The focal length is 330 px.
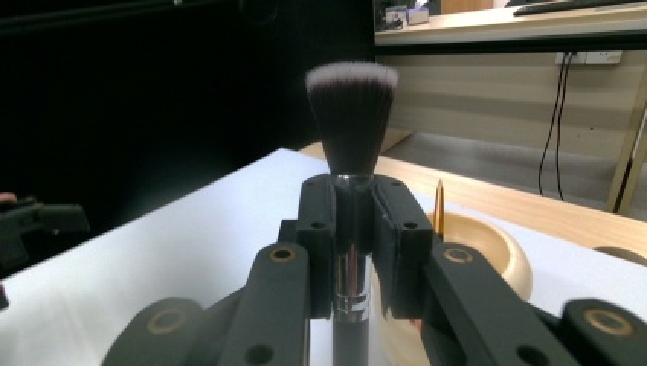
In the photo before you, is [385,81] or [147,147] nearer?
[385,81]

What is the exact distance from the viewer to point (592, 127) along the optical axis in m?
1.213

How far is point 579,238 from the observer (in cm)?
35.9

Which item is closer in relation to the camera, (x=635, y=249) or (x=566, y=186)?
(x=635, y=249)

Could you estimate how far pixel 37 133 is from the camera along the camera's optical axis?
965mm

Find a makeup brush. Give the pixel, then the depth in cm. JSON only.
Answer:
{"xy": [351, 122], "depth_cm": 8.1}

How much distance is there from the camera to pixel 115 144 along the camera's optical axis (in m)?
1.109

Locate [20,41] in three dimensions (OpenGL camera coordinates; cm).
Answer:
(-82.6, 38.3, -90.1)

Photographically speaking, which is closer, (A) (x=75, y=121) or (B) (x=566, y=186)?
(A) (x=75, y=121)

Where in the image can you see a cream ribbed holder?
(489, 255)

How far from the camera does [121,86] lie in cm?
108.5

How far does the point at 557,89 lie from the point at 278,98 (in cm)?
113.2

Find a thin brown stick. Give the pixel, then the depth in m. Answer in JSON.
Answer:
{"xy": [440, 208], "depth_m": 0.252}

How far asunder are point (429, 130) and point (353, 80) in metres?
1.724

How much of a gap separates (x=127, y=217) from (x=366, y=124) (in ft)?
4.401

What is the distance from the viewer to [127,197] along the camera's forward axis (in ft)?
3.868

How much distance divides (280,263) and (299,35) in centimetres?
153.8

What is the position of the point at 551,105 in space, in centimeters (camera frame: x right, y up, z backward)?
(87.7, 29.1, -126.1)

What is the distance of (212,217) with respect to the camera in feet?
1.627

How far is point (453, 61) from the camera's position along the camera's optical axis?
1.454 m
